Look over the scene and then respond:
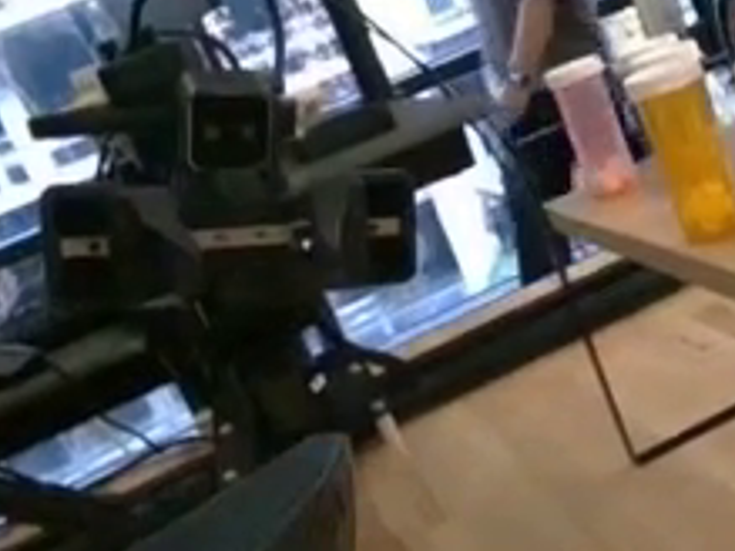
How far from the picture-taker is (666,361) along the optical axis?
67.0 cm

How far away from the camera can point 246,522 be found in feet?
0.283

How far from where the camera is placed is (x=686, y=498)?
508 mm

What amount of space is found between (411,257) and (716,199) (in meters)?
0.251

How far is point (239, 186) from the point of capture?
58.0cm

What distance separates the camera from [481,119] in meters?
1.167

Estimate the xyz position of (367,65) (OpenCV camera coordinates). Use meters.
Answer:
(0.007, -0.302, 1.586)

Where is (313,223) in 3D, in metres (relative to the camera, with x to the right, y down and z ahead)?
(-0.025, -0.027, 0.581)

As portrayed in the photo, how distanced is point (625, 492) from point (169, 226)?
263 mm

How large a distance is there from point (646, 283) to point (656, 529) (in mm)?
322

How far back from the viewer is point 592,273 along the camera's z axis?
0.859m

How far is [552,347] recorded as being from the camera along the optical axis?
0.778 metres

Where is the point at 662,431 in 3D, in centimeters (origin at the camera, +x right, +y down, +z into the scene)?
(16.4, 8.6, 58.1)

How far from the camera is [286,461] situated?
101 millimetres

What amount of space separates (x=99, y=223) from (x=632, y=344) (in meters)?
0.363

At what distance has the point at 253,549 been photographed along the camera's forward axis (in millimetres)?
81
